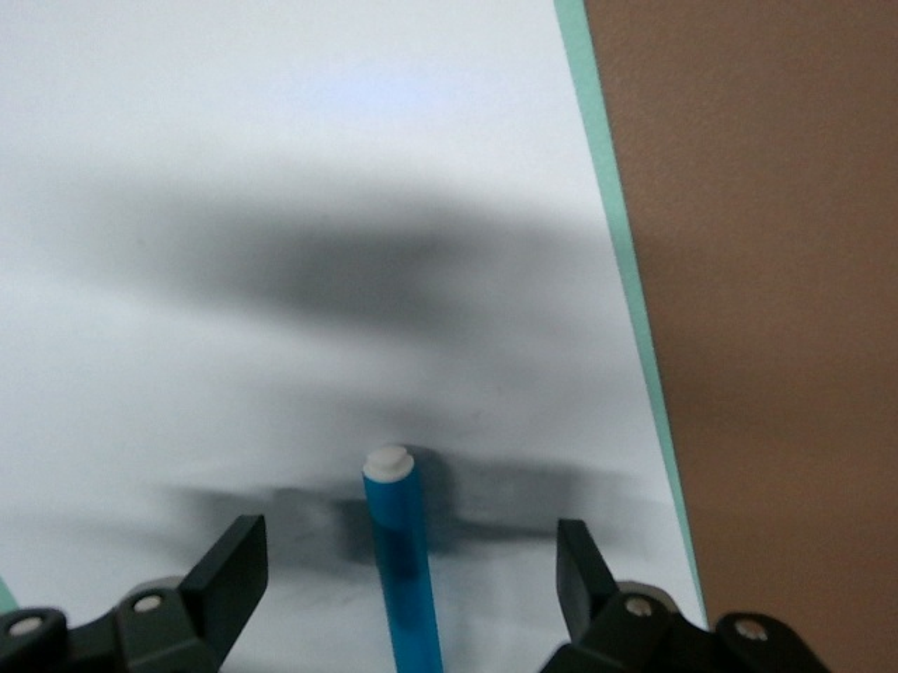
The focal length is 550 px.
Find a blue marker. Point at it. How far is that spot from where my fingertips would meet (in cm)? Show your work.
Where the fingertips would meet: pixel (416, 536), depth ≈ 16.4 cm
Blue marker: pixel (400, 562), depth ≈ 16.3 cm
Forward = object depth - fingertip depth = 16.3 - 16.4 = -0.1 cm
Right of the fingertips ≈ -0.5 cm
Down from the fingertips ≈ 0.8 cm
Straight-line distance = √(forward² + right² + down²) = √((-0.1)² + (-0.5)² + 0.8²) = 0.9 cm
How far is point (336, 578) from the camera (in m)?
0.18
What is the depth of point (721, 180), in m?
0.15
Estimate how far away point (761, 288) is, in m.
0.16
